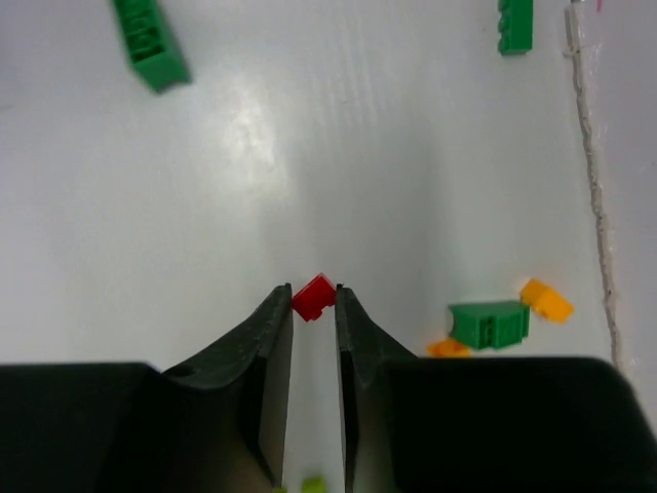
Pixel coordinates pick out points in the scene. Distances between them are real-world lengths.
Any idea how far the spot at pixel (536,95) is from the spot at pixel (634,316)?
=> 11.3 centimeters
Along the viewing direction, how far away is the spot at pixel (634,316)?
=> 18.7 centimeters
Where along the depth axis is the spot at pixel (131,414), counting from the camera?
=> 3.8 centimeters
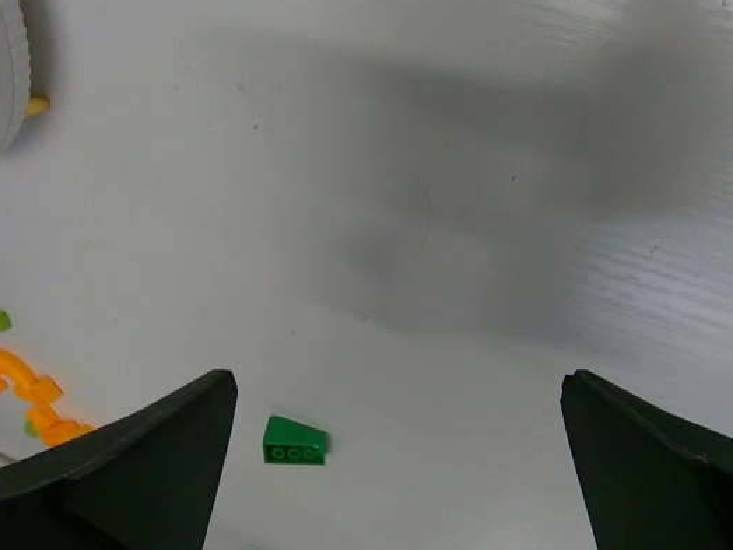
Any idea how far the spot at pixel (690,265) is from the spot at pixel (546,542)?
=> 15.9 centimeters
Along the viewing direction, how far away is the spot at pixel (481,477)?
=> 25.4 centimeters
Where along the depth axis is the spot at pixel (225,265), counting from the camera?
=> 26.0 centimeters
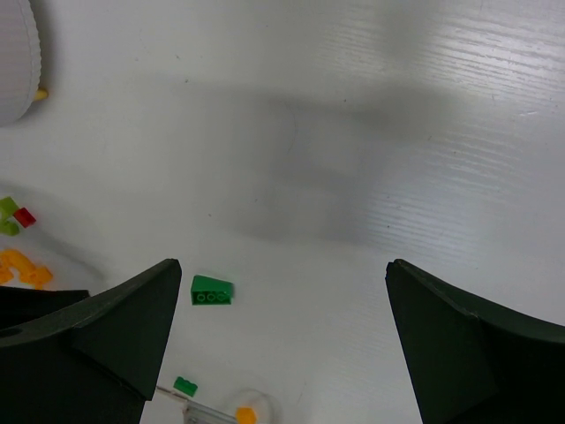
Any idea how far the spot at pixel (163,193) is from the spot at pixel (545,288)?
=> 26.8 centimeters
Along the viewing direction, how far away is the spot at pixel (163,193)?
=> 26.5 centimeters
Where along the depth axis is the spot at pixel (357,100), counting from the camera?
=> 19.8 centimeters
